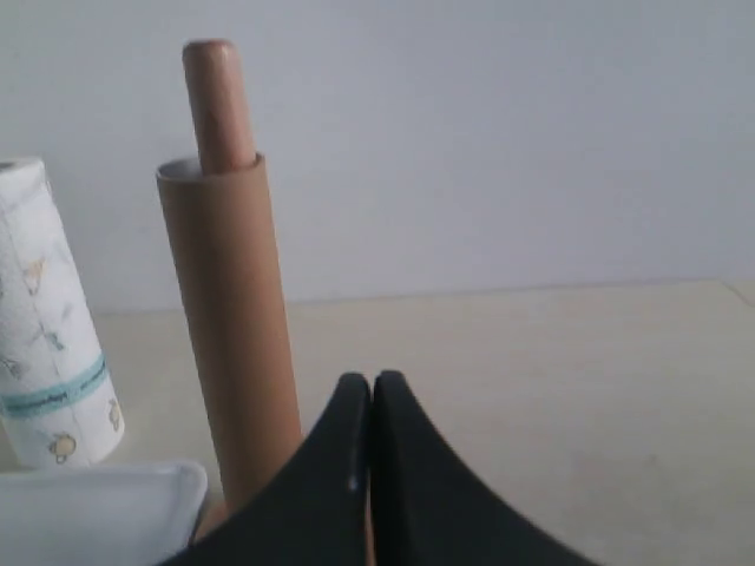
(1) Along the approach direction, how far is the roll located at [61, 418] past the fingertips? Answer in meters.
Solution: 0.282 m.
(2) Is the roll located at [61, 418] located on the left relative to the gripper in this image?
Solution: Yes.
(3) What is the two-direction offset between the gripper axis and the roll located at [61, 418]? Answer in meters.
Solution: Left by 0.238 m, down by 0.202 m.
